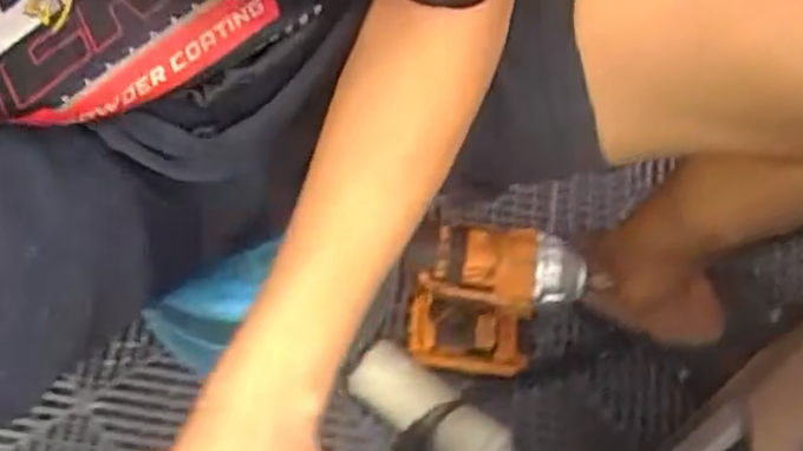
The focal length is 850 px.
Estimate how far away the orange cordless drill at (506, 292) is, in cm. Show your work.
Edge pixels: (410, 290), (586, 290)
Actual size ≈ 15.2 cm
Apparent size = 586 - 410 = 176 px
Depth = focal length × actual size / apparent size = 850 × 15.2 / 176 = 73.4 cm
